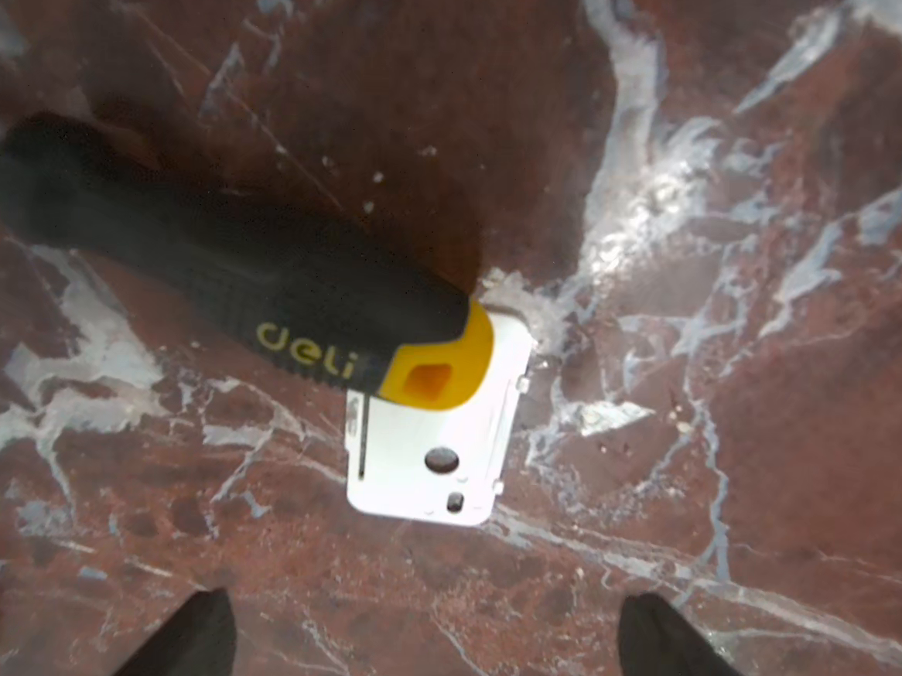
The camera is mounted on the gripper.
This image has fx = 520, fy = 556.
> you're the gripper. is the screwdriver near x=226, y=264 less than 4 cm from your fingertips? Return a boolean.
false
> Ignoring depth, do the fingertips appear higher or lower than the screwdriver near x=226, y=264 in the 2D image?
lower
